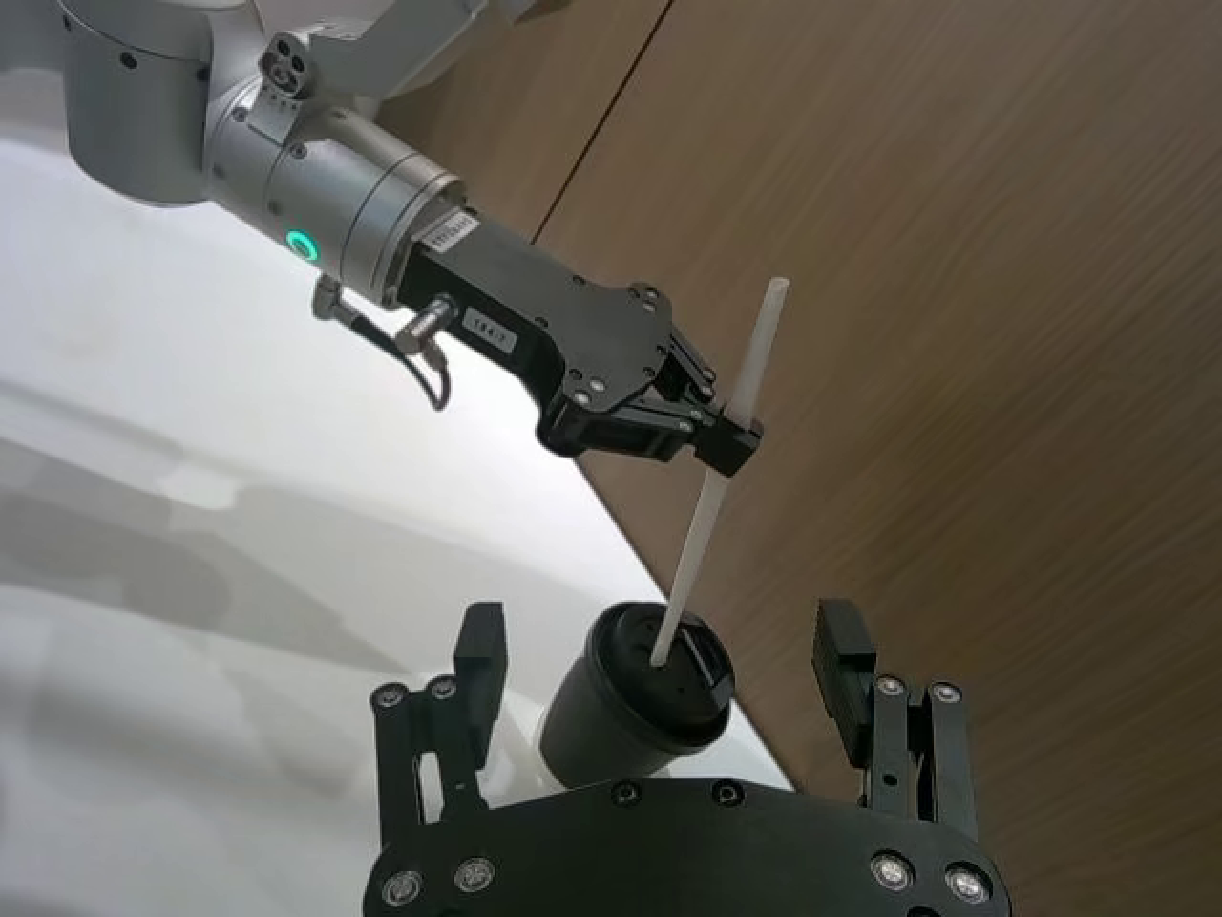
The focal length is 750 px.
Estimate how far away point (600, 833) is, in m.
0.109
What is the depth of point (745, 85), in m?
0.562
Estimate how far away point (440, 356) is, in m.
0.263
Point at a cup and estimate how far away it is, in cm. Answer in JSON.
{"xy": [631, 705], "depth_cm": 37.0}
